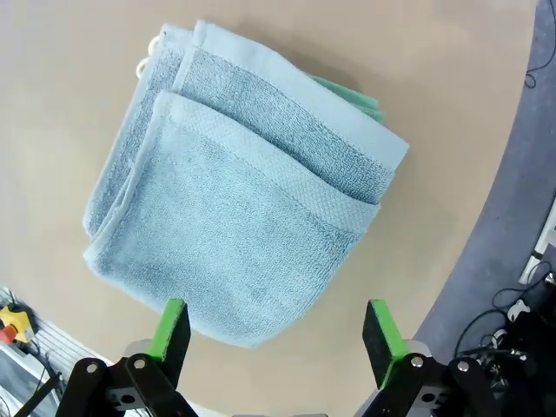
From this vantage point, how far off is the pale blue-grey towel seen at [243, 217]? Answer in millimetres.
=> 203
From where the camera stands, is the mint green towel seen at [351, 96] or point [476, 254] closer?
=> mint green towel seen at [351, 96]
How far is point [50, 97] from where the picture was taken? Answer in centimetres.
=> 25
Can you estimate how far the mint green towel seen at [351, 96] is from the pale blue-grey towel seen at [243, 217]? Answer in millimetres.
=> 105
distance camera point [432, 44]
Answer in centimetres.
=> 18
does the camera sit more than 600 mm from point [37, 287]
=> no
